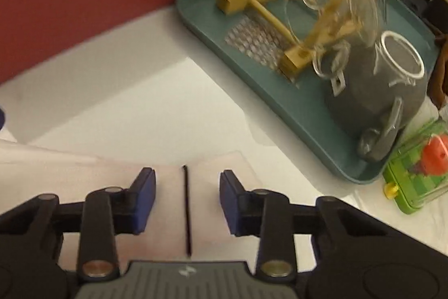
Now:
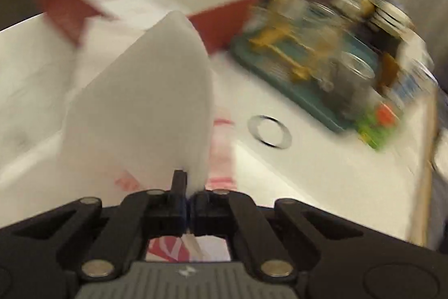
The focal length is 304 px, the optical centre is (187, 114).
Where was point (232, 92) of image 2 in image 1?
[155, 86]
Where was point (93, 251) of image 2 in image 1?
on the gripper
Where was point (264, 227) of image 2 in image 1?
on the gripper
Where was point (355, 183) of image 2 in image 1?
hidden
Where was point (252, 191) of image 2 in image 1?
hidden
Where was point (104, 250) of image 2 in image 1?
on the gripper
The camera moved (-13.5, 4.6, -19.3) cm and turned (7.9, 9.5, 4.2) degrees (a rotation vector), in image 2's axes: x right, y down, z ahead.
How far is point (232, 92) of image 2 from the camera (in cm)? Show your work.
Same point in image 1: (155, 86)
Lens distortion: small
Without the rotation = (155, 86) rotated by (-7.9, -9.5, -4.2) degrees = (102, 132)
Parallax in x = 102 - 232 = -130 px
Pixels from centre = 102 - 187 = -85 px
Depth = (focal length × move right - pixels from centre × move ahead) / parallax = (304 × (-13.5) - (-85) × (-19.3)) / (-130) = (-4104 - 1640.5) / (-130) = -5744.5 / (-130) = 44.2 cm
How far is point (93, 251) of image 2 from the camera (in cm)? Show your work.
Same point in image 1: it moves with the camera, so can't triangulate
Estimated depth ≈ 6.2 cm
